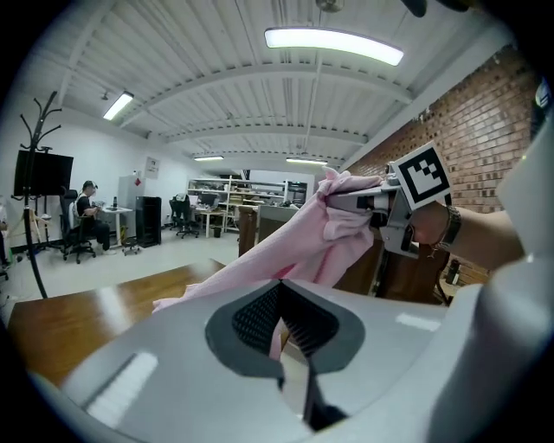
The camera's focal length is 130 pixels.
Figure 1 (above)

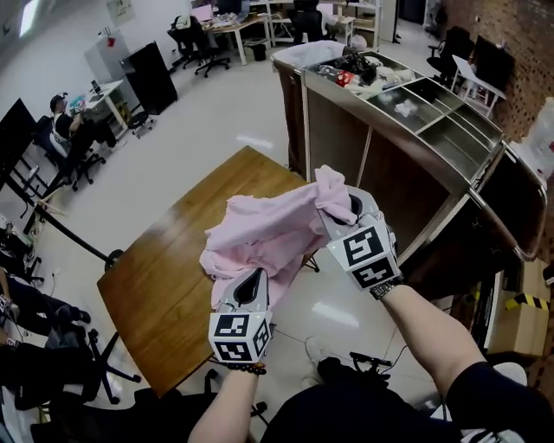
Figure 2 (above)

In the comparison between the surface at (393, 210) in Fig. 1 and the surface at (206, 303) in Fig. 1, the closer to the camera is the surface at (206, 303) in Fig. 1.
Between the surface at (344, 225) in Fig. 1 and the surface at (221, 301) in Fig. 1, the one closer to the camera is the surface at (221, 301) in Fig. 1.
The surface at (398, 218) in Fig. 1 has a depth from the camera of 16 cm.
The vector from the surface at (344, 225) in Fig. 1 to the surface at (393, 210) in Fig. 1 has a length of 8 cm.
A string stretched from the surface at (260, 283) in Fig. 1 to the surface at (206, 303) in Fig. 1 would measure 4 cm.
